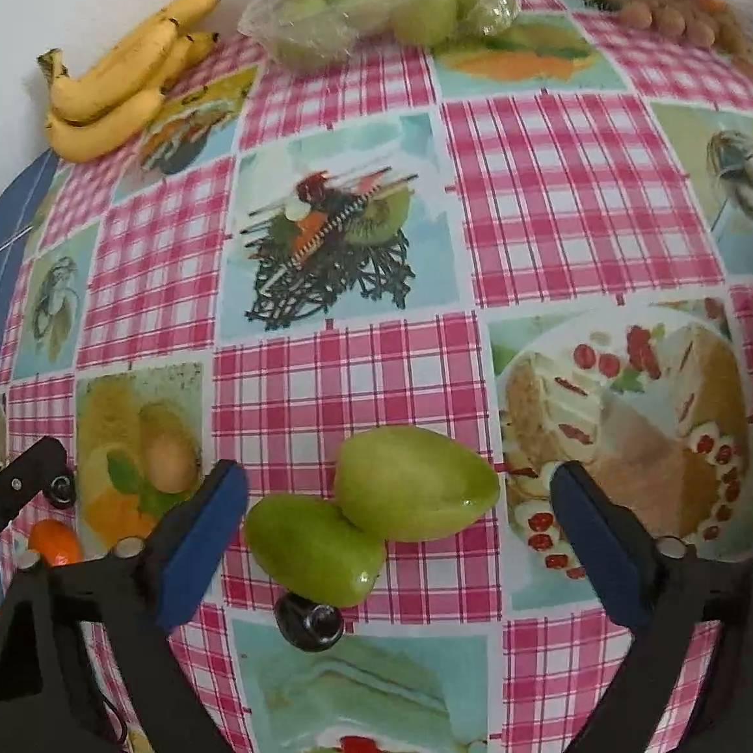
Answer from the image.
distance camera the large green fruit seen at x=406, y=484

11.3 centimeters.

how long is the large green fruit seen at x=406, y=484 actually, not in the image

Roughly 5.2 centimeters at its longest.

